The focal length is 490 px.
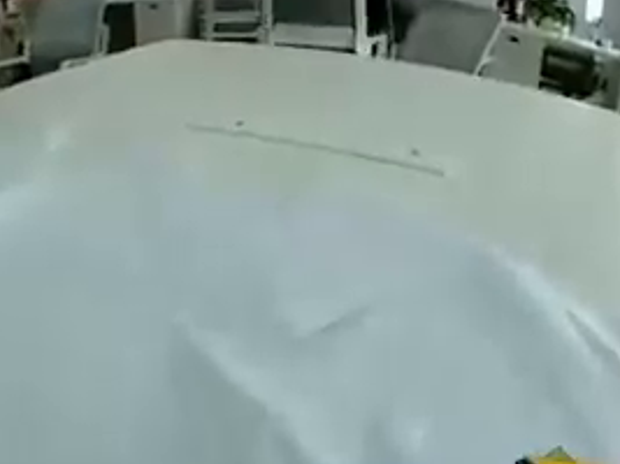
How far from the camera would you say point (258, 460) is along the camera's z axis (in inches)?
7.09

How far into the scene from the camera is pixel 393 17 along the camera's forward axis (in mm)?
1935

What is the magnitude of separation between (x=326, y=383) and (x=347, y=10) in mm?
1958

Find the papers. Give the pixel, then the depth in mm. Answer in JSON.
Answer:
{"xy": [265, 402], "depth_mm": 207}

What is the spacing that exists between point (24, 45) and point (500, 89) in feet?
8.059

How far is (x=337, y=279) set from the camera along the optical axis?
29.3 centimetres

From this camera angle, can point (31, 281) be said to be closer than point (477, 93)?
Yes

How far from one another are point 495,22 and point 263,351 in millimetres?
1069

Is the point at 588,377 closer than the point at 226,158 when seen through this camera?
Yes

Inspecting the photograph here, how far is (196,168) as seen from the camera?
425mm

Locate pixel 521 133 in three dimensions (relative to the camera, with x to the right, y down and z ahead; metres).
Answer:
(0.284, -0.131, 0.601)

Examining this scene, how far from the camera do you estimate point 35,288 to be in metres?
0.260

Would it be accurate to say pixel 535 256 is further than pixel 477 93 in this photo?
No

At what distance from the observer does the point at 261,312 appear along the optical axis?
26.1cm

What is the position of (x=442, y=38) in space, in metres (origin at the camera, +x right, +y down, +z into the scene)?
(0.356, -0.501, 1.174)

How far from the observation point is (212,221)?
343 millimetres

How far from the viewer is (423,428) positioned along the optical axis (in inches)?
7.83

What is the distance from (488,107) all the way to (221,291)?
0.584 meters
